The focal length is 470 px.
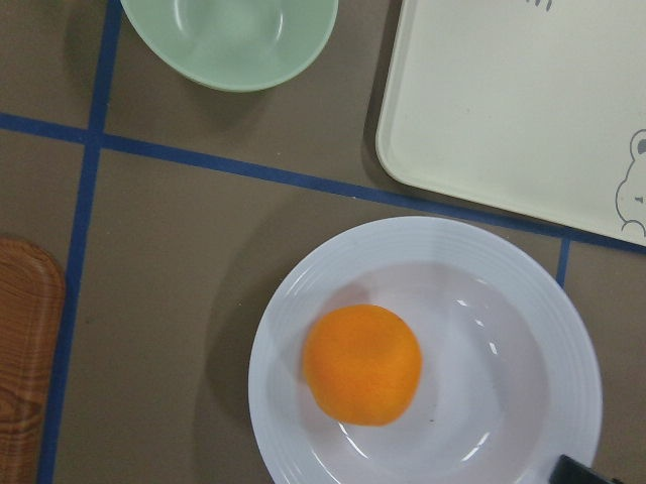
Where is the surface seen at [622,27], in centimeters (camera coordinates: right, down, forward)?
(28.0, -20.3, 43.5)

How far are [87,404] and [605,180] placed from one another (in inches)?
18.66

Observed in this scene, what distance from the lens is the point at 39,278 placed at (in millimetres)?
303

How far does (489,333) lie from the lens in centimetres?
38.5

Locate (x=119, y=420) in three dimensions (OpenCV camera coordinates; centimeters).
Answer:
(-14.5, 12.6, 33.4)

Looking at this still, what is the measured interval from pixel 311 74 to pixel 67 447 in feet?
1.055

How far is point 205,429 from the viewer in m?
0.351

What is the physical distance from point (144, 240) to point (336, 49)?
20.3 cm

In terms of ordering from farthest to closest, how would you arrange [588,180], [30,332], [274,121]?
1. [588,180]
2. [274,121]
3. [30,332]

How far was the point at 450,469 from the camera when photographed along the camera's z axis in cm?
37.7

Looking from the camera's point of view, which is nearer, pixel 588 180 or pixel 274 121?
pixel 274 121

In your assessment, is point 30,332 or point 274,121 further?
point 274,121

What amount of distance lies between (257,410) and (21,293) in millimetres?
173

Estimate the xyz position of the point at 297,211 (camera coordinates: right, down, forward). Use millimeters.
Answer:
(-20, -25, 361)

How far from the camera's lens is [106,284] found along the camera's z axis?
0.327 m

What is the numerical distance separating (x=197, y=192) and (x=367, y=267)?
5.38 inches

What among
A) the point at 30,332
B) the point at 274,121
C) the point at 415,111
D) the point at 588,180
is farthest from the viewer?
the point at 588,180

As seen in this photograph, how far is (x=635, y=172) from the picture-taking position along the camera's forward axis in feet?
1.464

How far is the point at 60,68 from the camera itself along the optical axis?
313 millimetres

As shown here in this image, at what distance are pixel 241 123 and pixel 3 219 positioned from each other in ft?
0.564

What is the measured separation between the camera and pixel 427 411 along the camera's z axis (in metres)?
0.379

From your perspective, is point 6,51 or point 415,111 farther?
point 415,111

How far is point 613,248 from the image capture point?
44.6 centimetres
